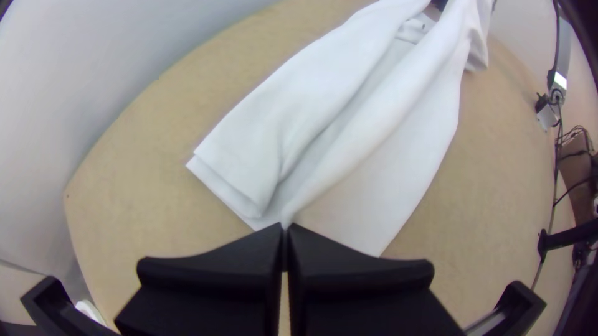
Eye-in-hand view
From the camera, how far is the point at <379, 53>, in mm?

271

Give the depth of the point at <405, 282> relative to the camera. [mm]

37

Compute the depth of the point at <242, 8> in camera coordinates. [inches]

14.9

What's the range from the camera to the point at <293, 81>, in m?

0.277

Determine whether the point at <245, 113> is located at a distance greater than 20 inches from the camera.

Nope

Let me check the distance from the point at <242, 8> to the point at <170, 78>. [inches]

9.4

